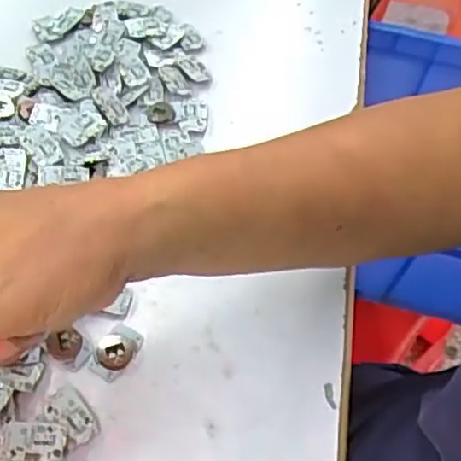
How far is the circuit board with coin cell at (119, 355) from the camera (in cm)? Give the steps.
Edge pixels: (133, 329), (97, 374)
Real size ~ 3.0 cm
Size in pixels = sqrt((133 - 97)**2 + (374 - 329)**2) = 58 px
Focal length ~ 650 px
Depth = focal length * real size / size in pixels = 650 * 3.0 / 58 = 33.6 cm
